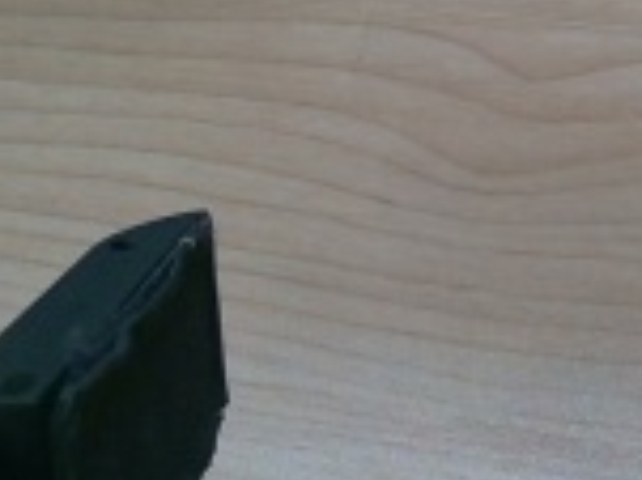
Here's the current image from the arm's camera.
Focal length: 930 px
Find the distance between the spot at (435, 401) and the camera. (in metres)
0.144 m
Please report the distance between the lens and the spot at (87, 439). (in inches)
2.8 in
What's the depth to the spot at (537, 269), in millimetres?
152 mm
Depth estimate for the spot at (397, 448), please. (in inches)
5.6 in
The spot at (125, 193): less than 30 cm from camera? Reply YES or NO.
YES
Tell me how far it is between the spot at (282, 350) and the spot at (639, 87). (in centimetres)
8.3 cm
